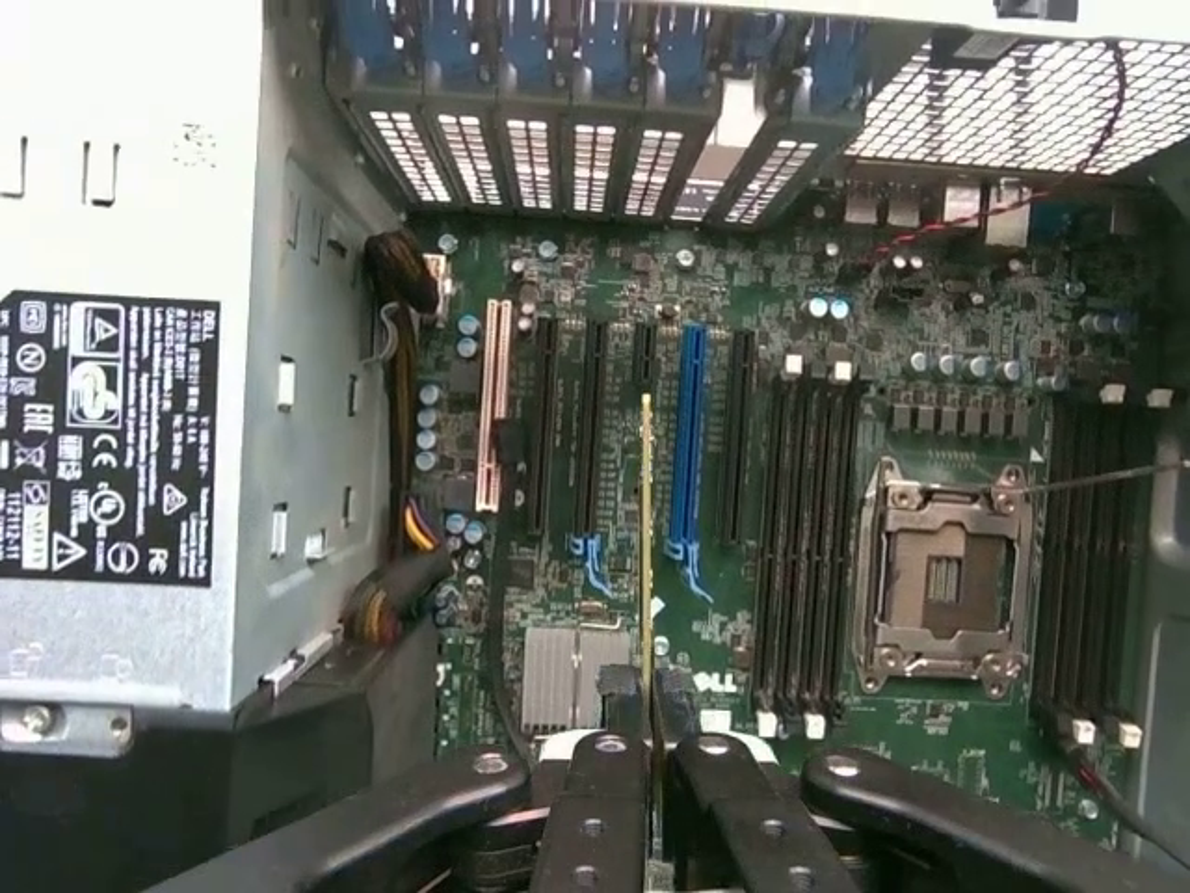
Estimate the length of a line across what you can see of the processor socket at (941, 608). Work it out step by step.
Real size ≈ 8.2 cm
Edges: (937, 678), (948, 487)
Size in pixels = √((948 − 937)² + (678 − 487)²) = 191 px
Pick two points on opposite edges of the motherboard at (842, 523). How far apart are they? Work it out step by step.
Real size ≈ 30.4 cm
Edges: (421, 499), (1134, 541)
Size in pixels = √((1134 − 421)² + (541 − 499)²) = 714 px
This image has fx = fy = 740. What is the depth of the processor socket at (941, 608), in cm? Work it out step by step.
Distance from the camera = focal length × real size ÷ size in pixels = 740 × 8.2 ÷ 191 = 31.8 cm
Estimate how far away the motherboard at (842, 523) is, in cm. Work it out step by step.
Distance from the camera = focal length × real size ÷ size in pixels = 740 × 30.4 ÷ 714 = 31.5 cm
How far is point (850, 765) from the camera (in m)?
0.10
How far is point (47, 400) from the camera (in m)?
0.16
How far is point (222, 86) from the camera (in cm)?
16.1
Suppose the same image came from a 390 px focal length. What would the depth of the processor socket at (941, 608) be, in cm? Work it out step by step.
Distance from the camera = focal length × real size ÷ size in pixels = 390 × 8.2 ÷ 191 = 16.7 cm
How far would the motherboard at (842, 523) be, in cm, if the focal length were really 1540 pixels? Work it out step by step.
Distance from the camera = focal length × real size ÷ size in pixels = 1540 × 30.4 ÷ 714 = 65.6 cm
